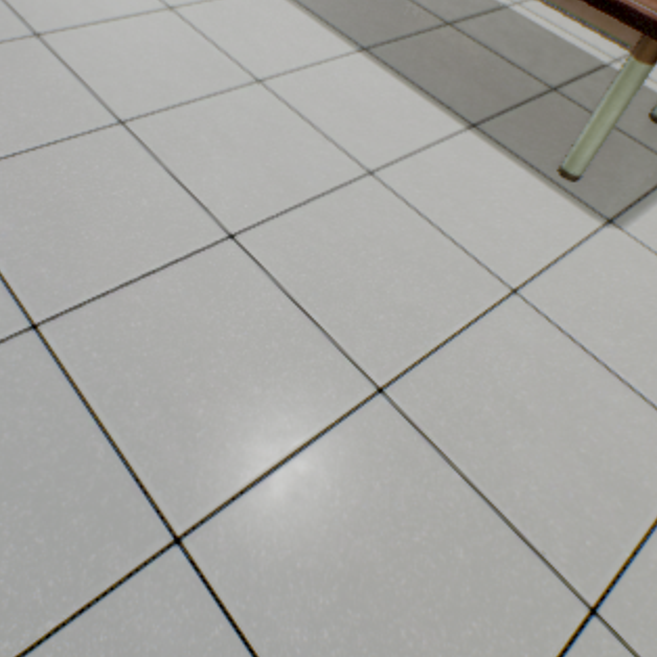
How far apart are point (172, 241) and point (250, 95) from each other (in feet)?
2.23

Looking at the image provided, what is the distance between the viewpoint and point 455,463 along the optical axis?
1.38 m

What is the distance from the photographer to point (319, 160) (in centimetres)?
184

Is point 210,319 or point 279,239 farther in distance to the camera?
point 279,239

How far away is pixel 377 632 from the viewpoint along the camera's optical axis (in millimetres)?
1157

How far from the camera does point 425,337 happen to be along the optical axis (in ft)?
5.07

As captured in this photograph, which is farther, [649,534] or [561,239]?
[561,239]

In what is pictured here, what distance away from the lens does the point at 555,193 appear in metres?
2.02

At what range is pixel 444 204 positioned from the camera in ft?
6.09

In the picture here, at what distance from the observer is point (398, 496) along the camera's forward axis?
4.27 feet

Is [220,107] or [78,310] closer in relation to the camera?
[78,310]

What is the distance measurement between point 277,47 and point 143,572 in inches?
67.3

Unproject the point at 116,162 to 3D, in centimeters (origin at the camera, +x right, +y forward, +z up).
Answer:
(-55, 163, 43)

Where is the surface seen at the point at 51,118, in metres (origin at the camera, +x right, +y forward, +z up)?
(-0.75, 1.67, 0.57)

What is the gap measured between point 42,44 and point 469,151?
1352 millimetres

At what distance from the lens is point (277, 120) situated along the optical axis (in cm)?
191

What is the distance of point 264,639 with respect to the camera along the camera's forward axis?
1.10 meters

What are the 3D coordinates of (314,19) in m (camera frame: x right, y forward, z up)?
(-0.05, 2.34, 1.16)

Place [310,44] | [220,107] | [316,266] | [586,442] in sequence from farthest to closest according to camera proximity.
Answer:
1. [310,44]
2. [220,107]
3. [316,266]
4. [586,442]

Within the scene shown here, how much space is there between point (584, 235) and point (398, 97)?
720 mm

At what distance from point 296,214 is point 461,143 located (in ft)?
2.25

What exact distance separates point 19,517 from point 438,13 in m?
2.39

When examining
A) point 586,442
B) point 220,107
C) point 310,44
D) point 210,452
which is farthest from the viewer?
point 310,44
